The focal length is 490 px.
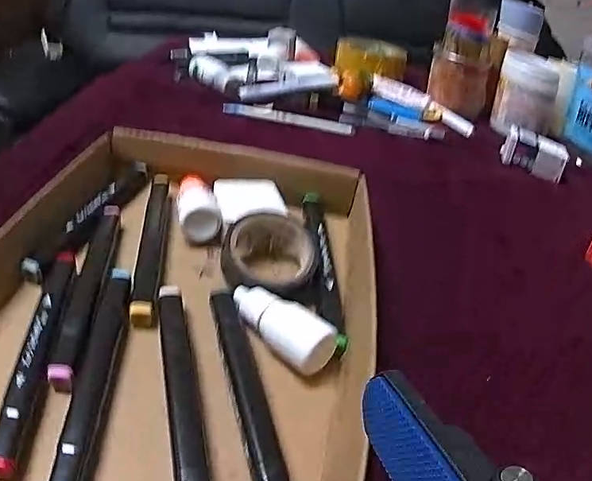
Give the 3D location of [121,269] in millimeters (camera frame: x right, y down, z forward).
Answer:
(-98, 17, 265)

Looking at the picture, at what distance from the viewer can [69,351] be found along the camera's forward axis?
0.701 ft

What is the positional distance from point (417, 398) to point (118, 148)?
33.5 cm

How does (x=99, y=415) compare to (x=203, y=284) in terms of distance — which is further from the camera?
(x=203, y=284)

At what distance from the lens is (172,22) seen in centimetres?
150.0

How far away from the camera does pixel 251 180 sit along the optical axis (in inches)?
14.69

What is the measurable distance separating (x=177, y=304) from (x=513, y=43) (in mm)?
651

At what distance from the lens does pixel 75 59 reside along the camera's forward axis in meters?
1.458

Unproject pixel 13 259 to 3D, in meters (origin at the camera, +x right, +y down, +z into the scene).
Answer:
(-0.166, 0.012, 0.254)

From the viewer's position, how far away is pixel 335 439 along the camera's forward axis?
0.214m

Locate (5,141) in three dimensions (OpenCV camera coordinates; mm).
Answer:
(-787, -280, 1153)

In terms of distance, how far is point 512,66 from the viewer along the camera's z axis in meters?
0.572

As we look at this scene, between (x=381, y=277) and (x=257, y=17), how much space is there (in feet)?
4.647

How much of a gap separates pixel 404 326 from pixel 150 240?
0.550 ft

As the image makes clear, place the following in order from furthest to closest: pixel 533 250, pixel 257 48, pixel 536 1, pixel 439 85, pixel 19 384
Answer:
pixel 536 1
pixel 257 48
pixel 439 85
pixel 533 250
pixel 19 384

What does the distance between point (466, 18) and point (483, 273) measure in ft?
1.269

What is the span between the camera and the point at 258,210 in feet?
1.001

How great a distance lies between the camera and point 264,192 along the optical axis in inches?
13.63

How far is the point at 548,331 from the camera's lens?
31.4cm

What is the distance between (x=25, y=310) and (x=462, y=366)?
25.8 cm

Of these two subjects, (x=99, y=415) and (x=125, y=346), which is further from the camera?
(x=125, y=346)

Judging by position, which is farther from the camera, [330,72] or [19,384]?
[330,72]

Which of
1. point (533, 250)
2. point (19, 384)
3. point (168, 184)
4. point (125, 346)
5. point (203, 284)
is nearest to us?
point (19, 384)
